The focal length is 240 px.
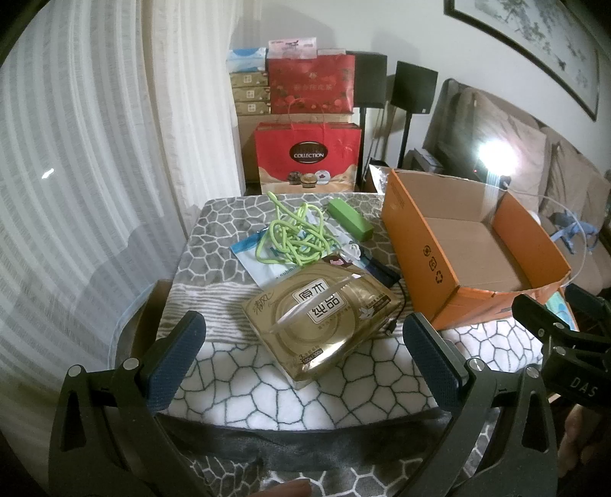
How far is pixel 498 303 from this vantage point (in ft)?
0.655

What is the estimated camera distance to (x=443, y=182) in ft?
1.220

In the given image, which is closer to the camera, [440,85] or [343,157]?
[343,157]

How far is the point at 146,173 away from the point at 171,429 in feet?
1.413

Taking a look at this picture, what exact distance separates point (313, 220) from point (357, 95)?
61.1 centimetres

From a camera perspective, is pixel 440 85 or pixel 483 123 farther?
pixel 440 85

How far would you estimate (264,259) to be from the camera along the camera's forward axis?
34.3 centimetres

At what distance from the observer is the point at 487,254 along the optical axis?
347 mm

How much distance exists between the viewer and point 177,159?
0.385 m

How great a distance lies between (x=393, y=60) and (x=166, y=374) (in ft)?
4.153

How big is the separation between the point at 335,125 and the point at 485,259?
57.5 centimetres

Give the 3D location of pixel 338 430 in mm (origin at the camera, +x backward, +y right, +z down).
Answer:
(-179, 35, 180)

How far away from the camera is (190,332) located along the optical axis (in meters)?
0.088

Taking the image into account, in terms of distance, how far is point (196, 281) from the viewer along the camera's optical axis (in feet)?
1.041

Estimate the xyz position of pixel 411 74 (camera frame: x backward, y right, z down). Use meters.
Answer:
(-0.712, 0.454, -0.718)

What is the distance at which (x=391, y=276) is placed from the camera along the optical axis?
12.53 inches

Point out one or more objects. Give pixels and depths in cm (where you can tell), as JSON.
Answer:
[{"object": "blue-white packet", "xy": [259, 273], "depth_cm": 32.6}, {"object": "green power bank", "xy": [349, 218], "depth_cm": 38.2}, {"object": "gold tissue pack", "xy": [320, 321], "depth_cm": 21.1}, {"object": "green cord", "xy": [294, 237]}, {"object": "black cable", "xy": [391, 326]}, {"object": "curtain", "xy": [95, 152]}]
